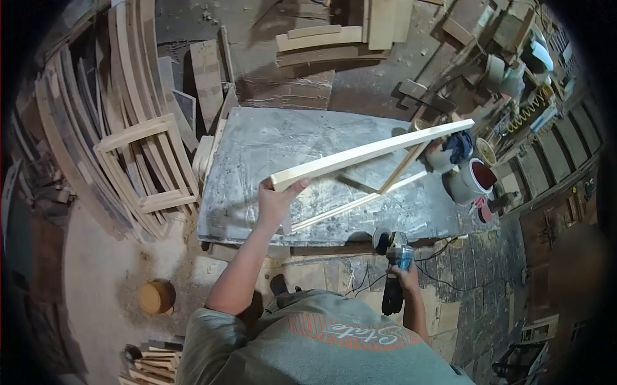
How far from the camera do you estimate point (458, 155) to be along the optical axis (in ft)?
2.191

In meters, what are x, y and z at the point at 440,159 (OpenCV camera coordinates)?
(0.614, -0.167, 0.770)

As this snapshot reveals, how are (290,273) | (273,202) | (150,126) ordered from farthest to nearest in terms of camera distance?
(290,273)
(150,126)
(273,202)

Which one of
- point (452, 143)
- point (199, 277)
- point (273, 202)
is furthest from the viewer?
point (199, 277)

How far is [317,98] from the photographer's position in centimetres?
105.7

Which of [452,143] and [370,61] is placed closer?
[452,143]

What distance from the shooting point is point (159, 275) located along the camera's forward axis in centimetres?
81.3

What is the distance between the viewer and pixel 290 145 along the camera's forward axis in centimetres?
82.2

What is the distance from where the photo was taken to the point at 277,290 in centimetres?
118.4

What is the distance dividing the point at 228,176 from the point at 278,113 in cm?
38.8

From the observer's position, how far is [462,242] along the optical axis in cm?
140.0

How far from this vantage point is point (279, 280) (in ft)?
4.079

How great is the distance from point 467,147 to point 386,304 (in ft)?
2.301

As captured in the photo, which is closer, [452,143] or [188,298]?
[452,143]

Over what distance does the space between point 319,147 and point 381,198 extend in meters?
0.335

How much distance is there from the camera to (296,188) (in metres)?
0.347

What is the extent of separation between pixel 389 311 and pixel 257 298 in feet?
3.271

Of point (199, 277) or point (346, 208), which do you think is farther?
point (199, 277)

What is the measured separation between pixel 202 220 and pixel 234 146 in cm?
33.6

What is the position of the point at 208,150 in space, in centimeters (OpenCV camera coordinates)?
(-43.6, -19.4, 78.2)

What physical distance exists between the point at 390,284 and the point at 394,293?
0.029m

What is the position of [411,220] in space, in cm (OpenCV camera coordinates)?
(42.1, 10.1, 73.2)

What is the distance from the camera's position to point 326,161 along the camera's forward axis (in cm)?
35.3
